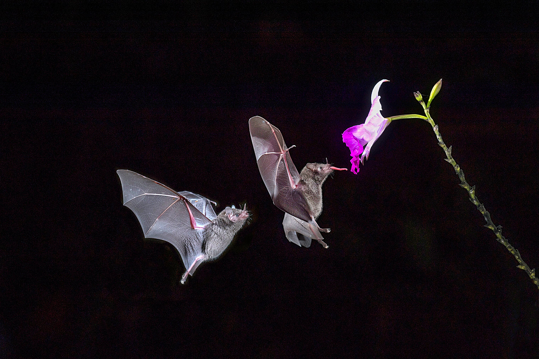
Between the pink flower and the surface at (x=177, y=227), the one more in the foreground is the pink flower.
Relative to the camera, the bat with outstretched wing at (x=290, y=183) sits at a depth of 0.37 meters.
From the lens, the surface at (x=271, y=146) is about 0.37 meters away.
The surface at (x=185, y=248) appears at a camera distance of 0.39 meters.
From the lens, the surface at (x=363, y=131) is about 0.33 meters away.
